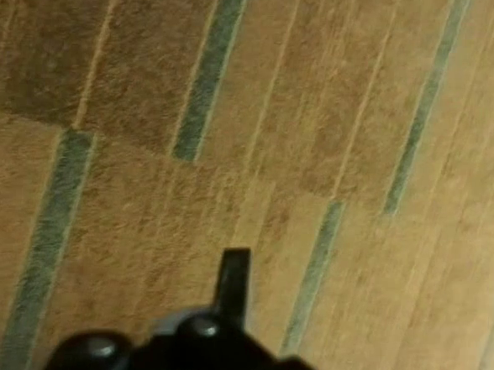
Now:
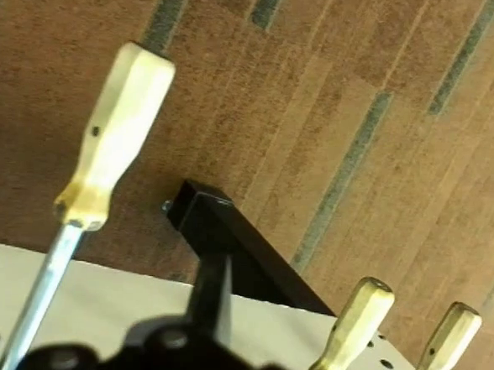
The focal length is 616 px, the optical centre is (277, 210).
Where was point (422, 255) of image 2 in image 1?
[401, 362]
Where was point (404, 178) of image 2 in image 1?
[370, 286]
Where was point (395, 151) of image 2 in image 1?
[356, 260]
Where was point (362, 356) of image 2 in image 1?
out of view
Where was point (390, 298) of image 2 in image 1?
out of view
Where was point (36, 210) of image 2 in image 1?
out of view
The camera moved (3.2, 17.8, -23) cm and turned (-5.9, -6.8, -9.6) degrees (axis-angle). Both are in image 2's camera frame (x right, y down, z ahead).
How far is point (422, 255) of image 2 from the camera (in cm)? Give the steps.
In image 1: (401, 362)
Lens distortion: small
Without the rotation = (401, 362) rotated by (5.9, 6.8, 9.6) degrees = (453, 324)
Shift in y = 324 - 255 = 69 px
Pixels from centre = 324 - 210 = 114 px
Depth = (focal length * move down - pixels from centre * move ahead) / shift = (616 * 17.8 - 114 * (-23)) / 69 = (10964.8 - (-2622)) / 69 = 13586.8 / 69 = 196.9 cm
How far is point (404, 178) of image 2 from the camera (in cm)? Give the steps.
In image 1: (370, 286)
Lens distortion: small
Without the rotation = (370, 286) rotated by (5.9, 6.8, 9.6) degrees = (436, 244)
Shift in y = 244 - 178 = 66 px
Pixels from centre = 244 - 210 = 34 px
Depth = (focal length * move down - pixels from centre * move ahead) / shift = (616 * 17.8 - 34 * (-23)) / 66 = (10964.8 - (-782)) / 66 = 11746.8 / 66 = 178.0 cm
